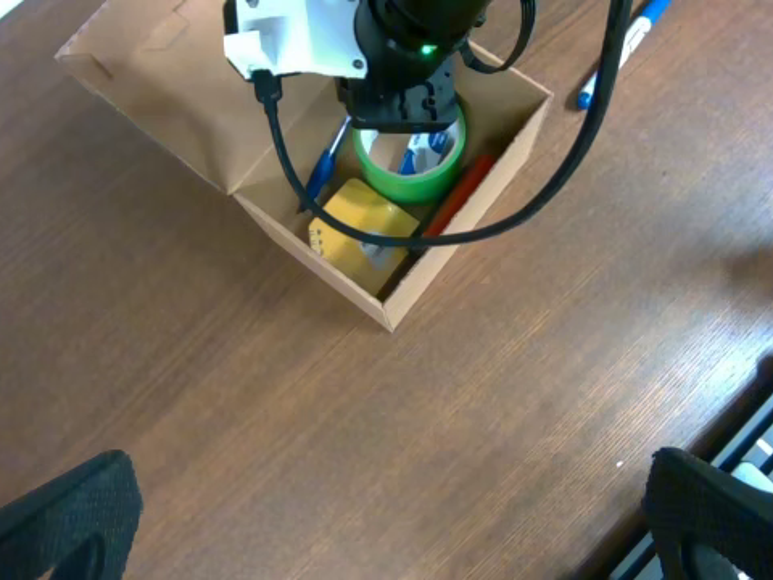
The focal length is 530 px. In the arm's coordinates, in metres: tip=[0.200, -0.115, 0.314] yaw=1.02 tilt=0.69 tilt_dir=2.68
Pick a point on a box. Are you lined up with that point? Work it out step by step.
Box: pixel (142, 55)
Going straight down, the gripper lands at: (425, 429)
Error right in the picture ≈ -0.201 m
Error up in the picture ≈ 0.258 m
Picture right, in the arm's axes = (cos(yaw), sin(yaw)) = (cos(1.02), sin(1.02)) = (0.523, 0.852)
Picture up, in the arm's axes = (-sin(yaw), cos(yaw)) = (-0.852, 0.523)
Move = error right · picture right + error up · picture up = -0.201 · (0.523, 0.852) + 0.258 · (-0.852, 0.523) = (-0.325, -0.036) m
Goal = tip + move = (0.200, -0.115) + (-0.325, -0.036) = (-0.125, -0.151) m
Distance to move = √((-0.325)² + (-0.036)²) = 0.327 m
Lined up (within 0.02 m)? 0.327 ≥ 0.02, so no
